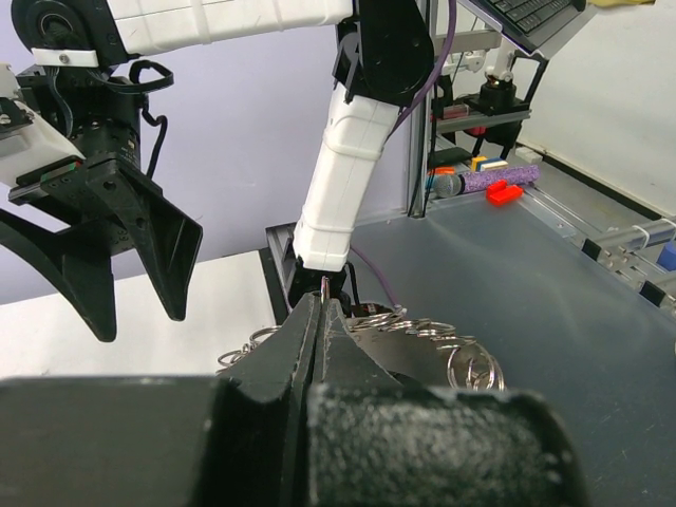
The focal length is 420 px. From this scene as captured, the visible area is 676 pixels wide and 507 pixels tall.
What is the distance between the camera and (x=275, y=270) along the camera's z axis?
27.99 inches

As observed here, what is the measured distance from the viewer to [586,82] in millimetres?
2319

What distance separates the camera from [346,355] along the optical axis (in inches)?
3.61

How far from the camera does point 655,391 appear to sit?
0.483 meters

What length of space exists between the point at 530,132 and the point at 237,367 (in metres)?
3.178

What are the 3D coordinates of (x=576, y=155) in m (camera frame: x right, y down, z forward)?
(1.468, -0.626, 2.514)

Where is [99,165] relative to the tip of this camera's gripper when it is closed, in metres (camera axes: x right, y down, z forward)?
(-0.149, -0.078, 0.119)

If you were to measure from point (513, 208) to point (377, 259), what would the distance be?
31.9 cm

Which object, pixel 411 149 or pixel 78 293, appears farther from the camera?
pixel 411 149

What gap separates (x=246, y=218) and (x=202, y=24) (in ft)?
1.600

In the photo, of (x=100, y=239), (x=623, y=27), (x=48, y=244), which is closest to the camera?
(x=48, y=244)

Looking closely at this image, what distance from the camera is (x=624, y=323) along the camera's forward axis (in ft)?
1.871

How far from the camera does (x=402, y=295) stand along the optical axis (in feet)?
2.108

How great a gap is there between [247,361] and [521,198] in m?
0.879

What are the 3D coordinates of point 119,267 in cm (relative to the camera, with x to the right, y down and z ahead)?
(-39.2, 1.7, 75.0)

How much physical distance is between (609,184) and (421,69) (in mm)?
2495

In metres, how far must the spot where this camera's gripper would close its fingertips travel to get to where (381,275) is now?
0.539

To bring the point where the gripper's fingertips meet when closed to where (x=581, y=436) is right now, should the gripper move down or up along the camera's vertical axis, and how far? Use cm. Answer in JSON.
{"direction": "down", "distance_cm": 17.6}

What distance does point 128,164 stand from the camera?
27.7 centimetres

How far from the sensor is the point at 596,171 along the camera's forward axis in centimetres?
240.5

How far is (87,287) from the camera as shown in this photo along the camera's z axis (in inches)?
12.52

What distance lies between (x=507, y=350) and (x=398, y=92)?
14.39 inches

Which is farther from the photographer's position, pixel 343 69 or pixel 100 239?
pixel 343 69

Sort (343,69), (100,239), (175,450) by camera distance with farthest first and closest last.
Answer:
(343,69) → (100,239) → (175,450)

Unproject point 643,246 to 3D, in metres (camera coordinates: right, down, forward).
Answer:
(0.521, -0.020, 0.695)

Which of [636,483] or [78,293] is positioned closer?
[78,293]

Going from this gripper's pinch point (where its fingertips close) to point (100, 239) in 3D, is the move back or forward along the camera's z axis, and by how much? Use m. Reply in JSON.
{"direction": "forward", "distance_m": 0.185}
